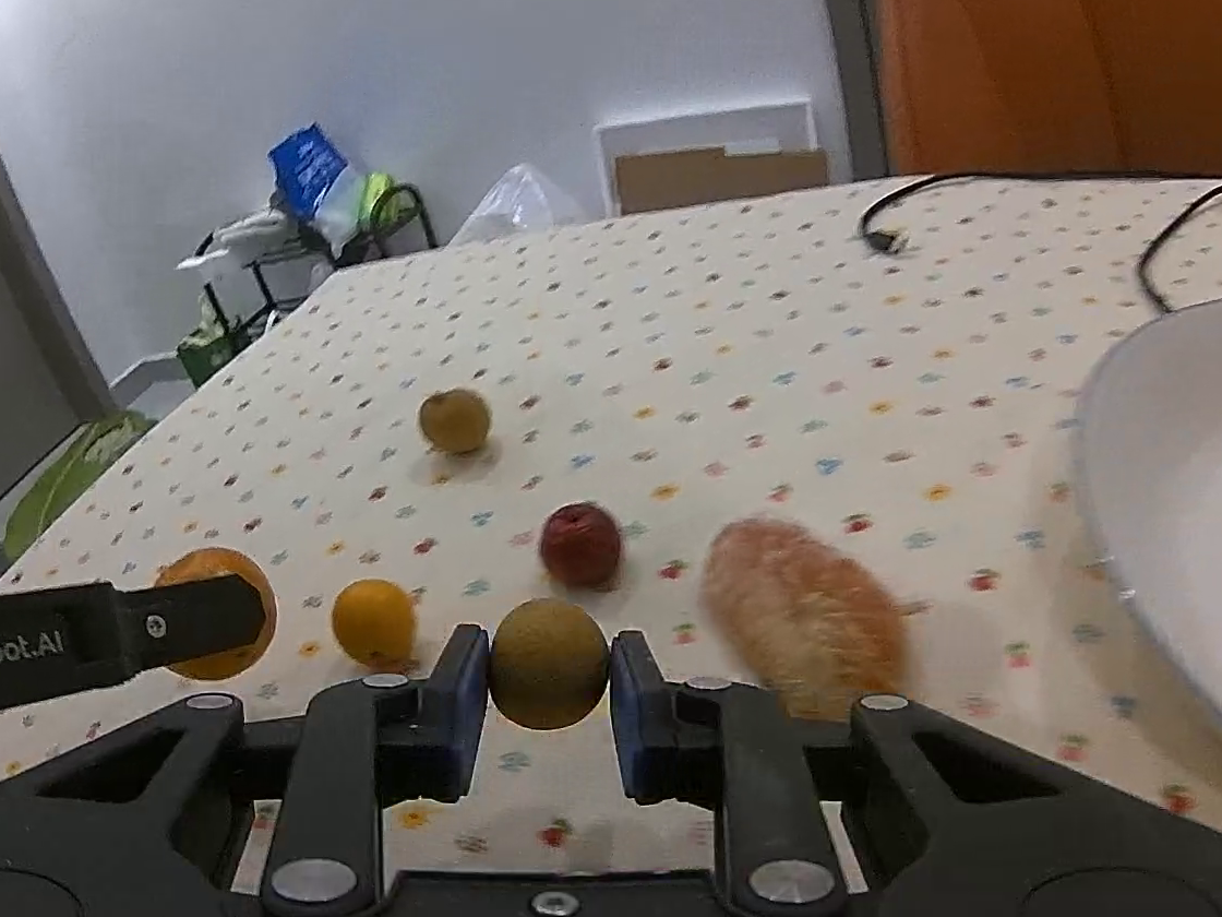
If a point cloud filter discards everything nearer than a cutoff distance, which of the small orange at (370, 615) or the yellow-green fruit at (546, 658) could survive while the other is cut? the small orange
If you counted objects on each side of the photo's vertical midline, which side's count, left or right, would leave out the white plate at (1219, 393)? left
To set a cup at the far right of the pair in the image, next to which object should it go, the brown fruit at (583, 540) or the small orange at (370, 615)? the brown fruit
